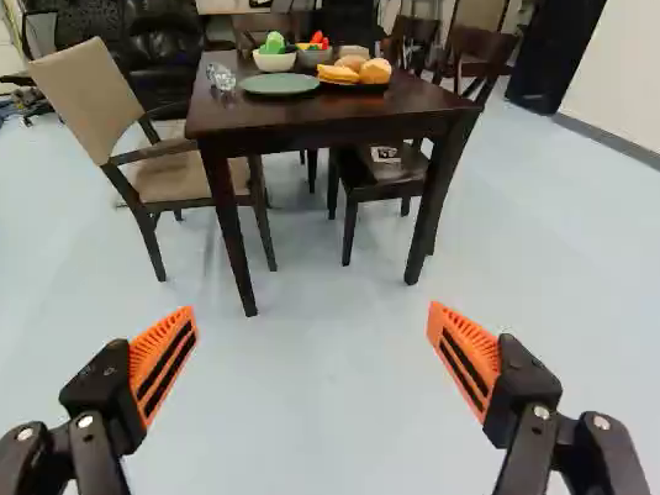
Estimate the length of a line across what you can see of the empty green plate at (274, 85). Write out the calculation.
True size ≈ 25.4 cm
Opposite edges: (237, 85), (320, 85)
Apparent size = 320 - 237 = 83 px
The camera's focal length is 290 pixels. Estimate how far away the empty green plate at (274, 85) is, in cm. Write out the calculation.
Depth = focal length · true size / apparent size = 290 · 25.4 / 83 = 88.7 cm
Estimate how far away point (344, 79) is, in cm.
90.7
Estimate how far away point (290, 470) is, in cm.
75.3
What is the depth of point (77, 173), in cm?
194.8
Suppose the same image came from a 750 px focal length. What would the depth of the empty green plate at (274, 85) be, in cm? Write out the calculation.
Depth = focal length · true size / apparent size = 750 · 25.4 / 83 = 229.5 cm
